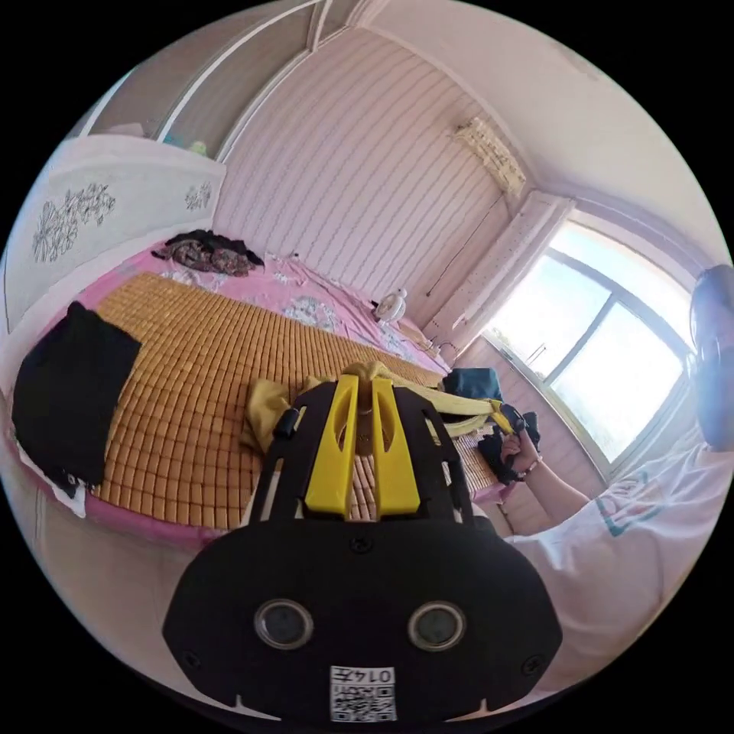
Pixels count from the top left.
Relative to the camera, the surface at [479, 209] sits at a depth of one hundred seventy-seven centimetres.
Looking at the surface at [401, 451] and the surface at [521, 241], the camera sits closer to the surface at [401, 451].
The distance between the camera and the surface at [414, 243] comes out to one hundred ninety-seven centimetres.
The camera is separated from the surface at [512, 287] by one hundred eighty-four centimetres.
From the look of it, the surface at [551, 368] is one hundred sixty-one centimetres from the camera.
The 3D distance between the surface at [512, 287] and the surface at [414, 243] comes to one hundred twelve centimetres.
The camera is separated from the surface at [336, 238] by one hundred seventy-seven centimetres.
